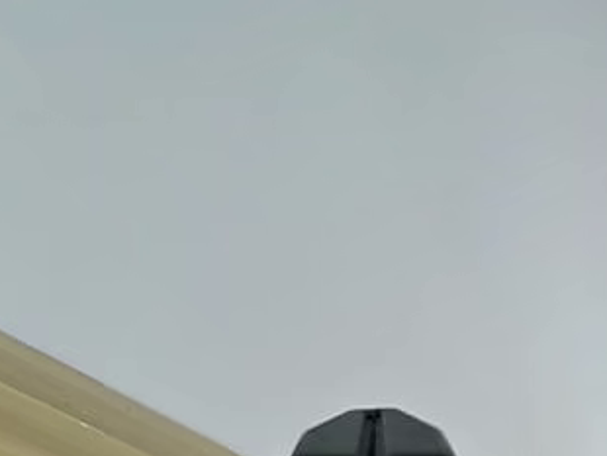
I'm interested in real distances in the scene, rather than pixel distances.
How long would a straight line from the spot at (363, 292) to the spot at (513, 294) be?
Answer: ~0.204 m
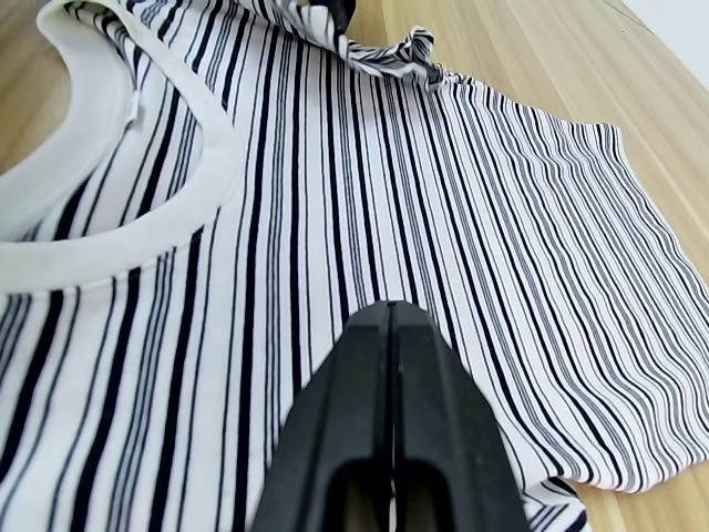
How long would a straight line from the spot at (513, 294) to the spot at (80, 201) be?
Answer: ~0.220 m
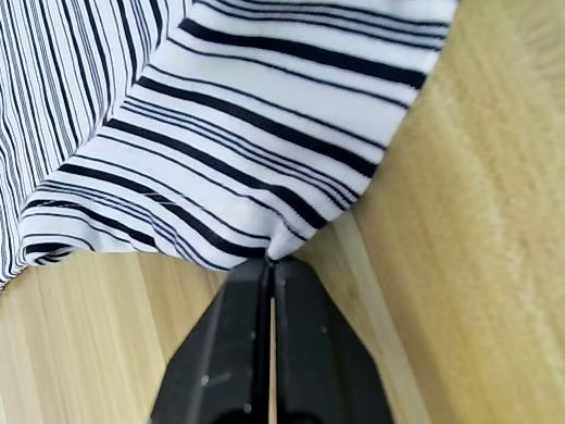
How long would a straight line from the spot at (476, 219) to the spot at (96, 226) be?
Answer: ~0.131 m
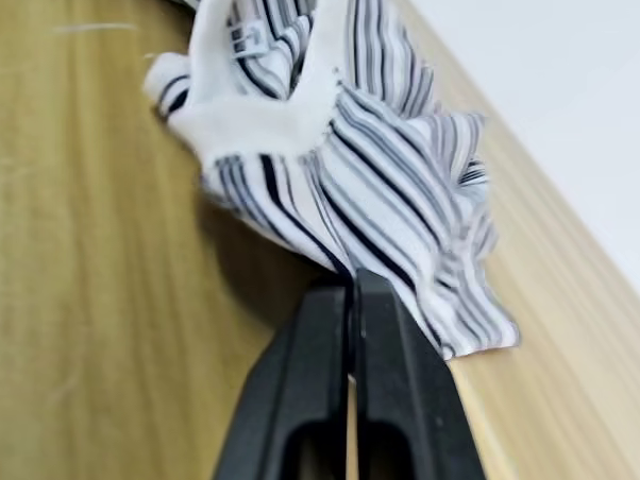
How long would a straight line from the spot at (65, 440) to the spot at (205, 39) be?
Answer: ~0.129 m
